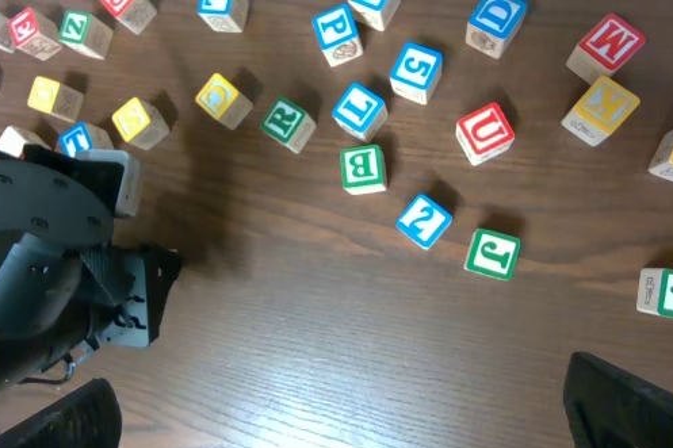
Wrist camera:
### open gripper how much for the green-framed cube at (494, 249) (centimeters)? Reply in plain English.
About 3.1 centimeters across.

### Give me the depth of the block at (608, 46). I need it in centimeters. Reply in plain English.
It's 29.0 centimeters away.

